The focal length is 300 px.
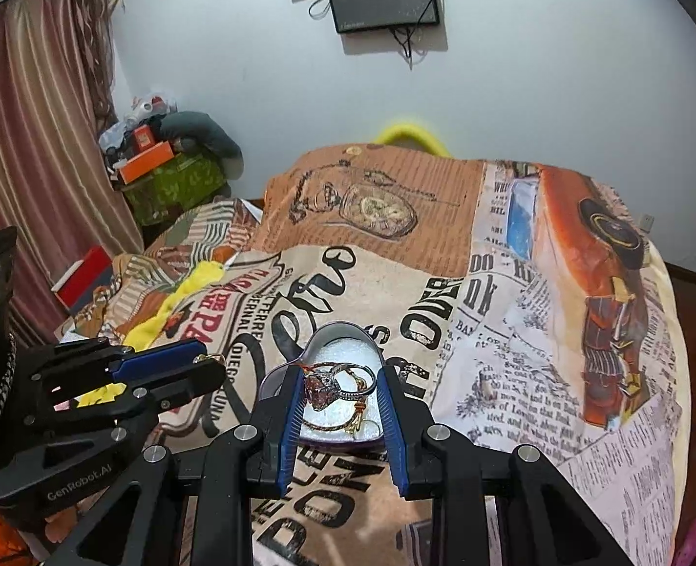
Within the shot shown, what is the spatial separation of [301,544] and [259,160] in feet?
5.406

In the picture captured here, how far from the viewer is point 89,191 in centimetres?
115.5

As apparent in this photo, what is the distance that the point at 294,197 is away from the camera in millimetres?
508

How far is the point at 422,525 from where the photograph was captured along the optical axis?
5.26 inches

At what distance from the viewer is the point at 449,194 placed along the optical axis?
0.536 m

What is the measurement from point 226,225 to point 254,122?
2.518ft

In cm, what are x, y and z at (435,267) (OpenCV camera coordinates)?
(10.8, -2.0, 36.4)

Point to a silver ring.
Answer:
(346, 380)

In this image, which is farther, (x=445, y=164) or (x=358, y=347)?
(x=445, y=164)

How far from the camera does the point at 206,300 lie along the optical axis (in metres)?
0.320

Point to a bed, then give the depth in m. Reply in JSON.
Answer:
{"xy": [566, 349], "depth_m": 0.260}

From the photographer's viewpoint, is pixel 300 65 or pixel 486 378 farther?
pixel 300 65

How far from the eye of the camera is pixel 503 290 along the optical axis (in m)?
0.303

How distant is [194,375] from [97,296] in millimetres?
895

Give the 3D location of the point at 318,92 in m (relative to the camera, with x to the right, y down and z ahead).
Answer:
(-0.120, -0.843, 1.139)

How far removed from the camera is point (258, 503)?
0.553ft

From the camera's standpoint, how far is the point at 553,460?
15.8 centimetres

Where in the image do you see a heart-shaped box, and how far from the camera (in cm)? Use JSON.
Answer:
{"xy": [342, 331], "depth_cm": 24.4}

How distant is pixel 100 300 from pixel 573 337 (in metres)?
1.085
